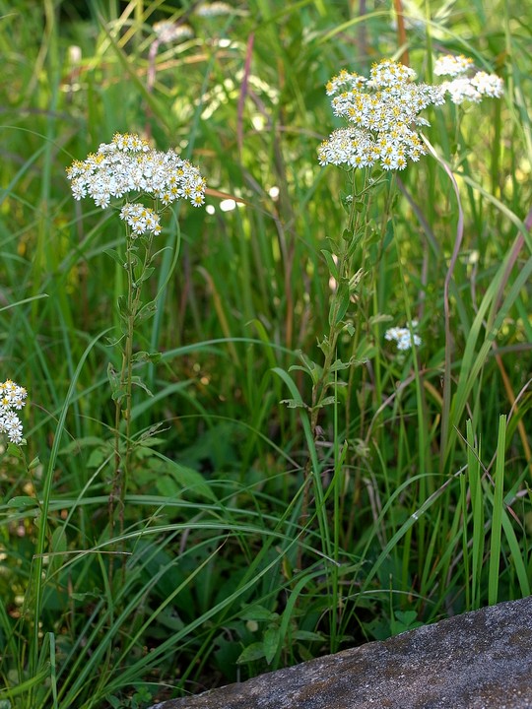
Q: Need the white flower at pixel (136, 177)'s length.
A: 0.091 m
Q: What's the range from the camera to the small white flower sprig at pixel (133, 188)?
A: 0.768 m
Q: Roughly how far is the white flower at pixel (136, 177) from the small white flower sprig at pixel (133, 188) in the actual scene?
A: 0.007 m
